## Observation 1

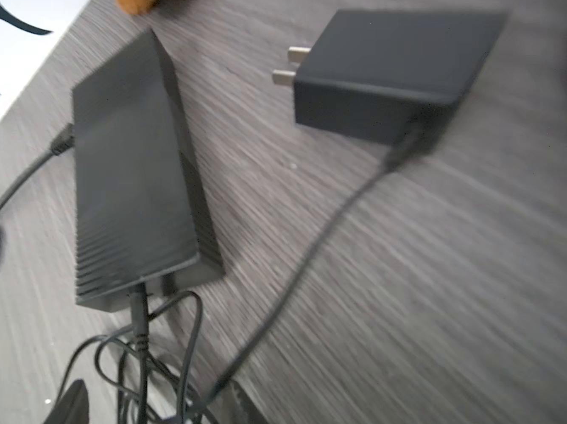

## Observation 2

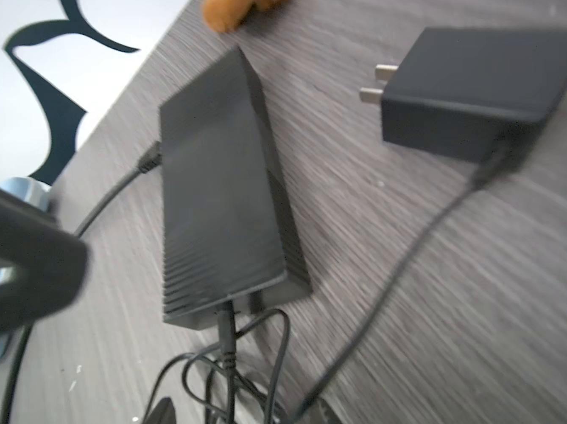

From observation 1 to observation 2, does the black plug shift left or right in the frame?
Right.
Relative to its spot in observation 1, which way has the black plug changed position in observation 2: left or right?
Right.
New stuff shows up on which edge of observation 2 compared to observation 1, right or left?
Left.
